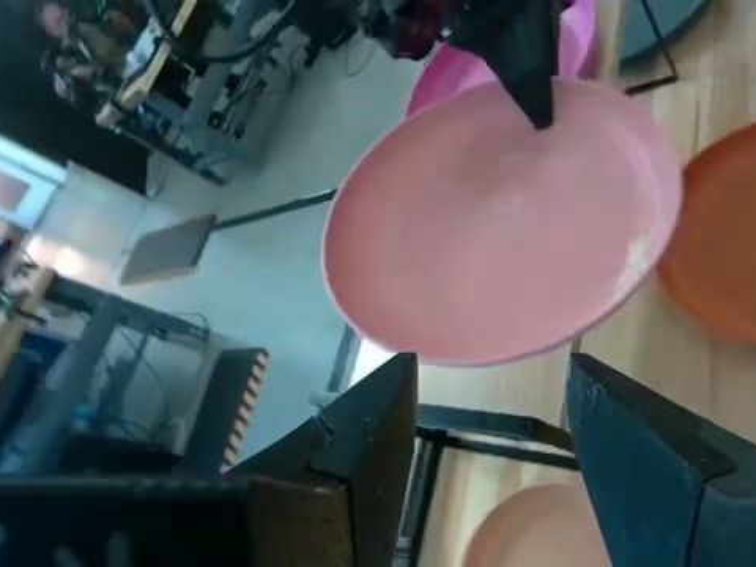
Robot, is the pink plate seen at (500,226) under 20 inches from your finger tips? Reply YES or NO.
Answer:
YES
